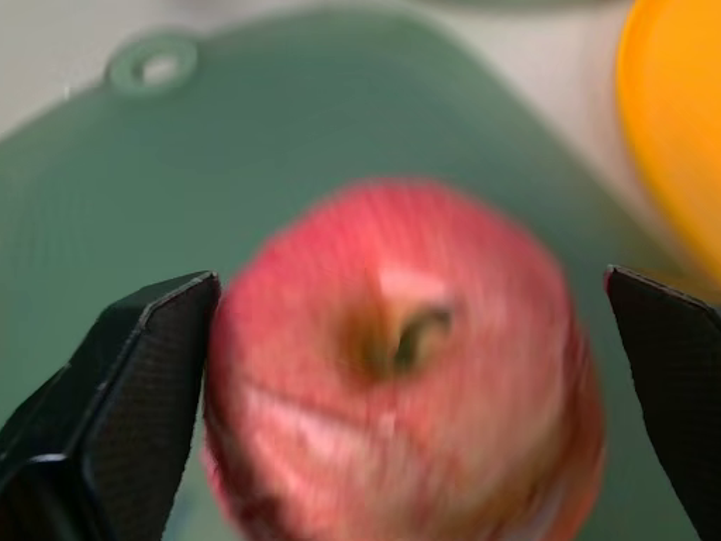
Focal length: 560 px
Prompt: How far is pixel (649, 45) from me, looking through this camera? In centimeters, please. Format: JSON
Response: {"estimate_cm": 20}

Prompt: whats closer to the camera pixel (703, 268) or pixel (434, 85)
Format: JSON
Response: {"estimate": "pixel (703, 268)"}

Prompt: How far is pixel (476, 489) from me, looking through this camera? In centimeters, please. Format: JSON
Response: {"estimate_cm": 7}

Prompt: Where along the depth axis is pixel (423, 278), counting from the camera? In centimeters, please. Format: JSON
Response: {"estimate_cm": 9}

Prompt: If I drew a straight line from pixel (464, 286) to pixel (434, 85), how long would it be? In centimeters, please. Format: JSON
Response: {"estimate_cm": 14}

Prompt: How far back from the lens is pixel (703, 319)? In centimeters, please. Format: JSON
Response: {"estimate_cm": 7}

Prompt: Range to pixel (464, 286)? In centimeters, please. Format: JSON
Response: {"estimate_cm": 9}

